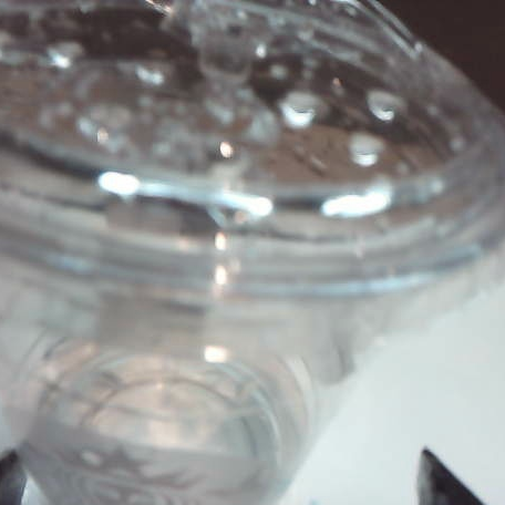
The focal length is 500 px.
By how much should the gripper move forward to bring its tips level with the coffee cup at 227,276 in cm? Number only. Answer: 13.0
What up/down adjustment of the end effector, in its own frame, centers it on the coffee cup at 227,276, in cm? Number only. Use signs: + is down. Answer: 3.3
